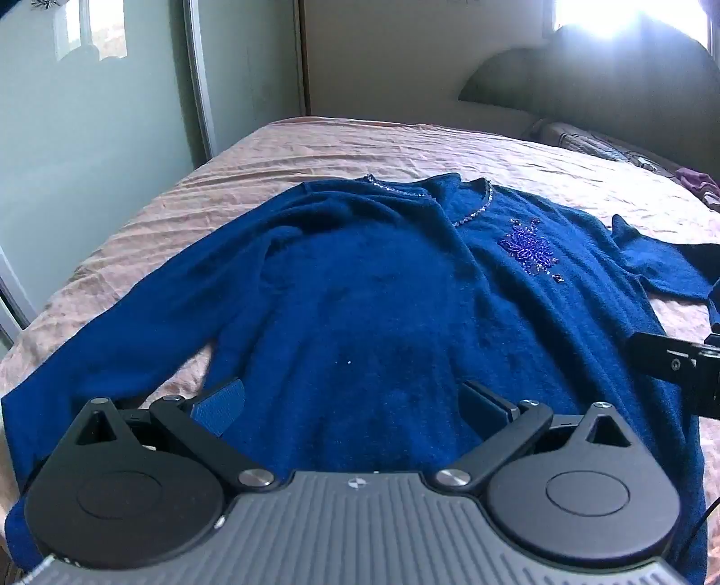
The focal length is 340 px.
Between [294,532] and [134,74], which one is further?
[134,74]

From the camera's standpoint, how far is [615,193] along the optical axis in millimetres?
454

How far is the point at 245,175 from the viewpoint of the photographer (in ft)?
1.476

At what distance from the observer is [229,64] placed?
84.4 cm

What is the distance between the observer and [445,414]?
0.176 metres

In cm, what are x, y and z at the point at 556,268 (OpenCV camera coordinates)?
(19.4, -3.2, 28.1)

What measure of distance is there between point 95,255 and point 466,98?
152.8cm

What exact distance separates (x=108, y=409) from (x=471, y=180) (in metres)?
0.462

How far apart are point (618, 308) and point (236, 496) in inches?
12.11

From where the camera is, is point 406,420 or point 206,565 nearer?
point 206,565

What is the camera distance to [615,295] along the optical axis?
245 mm

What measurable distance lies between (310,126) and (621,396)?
74.6cm

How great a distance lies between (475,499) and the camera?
5.5 cm

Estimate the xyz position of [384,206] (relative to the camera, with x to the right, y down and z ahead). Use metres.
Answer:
(0.031, -0.100, 0.342)

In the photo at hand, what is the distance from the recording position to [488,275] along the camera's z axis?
27.4cm

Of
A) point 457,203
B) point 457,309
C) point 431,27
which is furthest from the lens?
point 431,27

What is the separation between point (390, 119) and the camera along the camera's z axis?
4.708 feet

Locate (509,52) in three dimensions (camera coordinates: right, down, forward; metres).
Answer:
(0.679, -1.094, 1.053)

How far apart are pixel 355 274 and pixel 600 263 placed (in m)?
0.263

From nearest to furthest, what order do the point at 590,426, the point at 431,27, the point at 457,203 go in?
the point at 590,426 < the point at 457,203 < the point at 431,27

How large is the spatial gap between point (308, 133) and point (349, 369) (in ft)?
1.933

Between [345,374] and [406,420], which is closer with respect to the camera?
[406,420]

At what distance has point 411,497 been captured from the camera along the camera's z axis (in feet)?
0.185
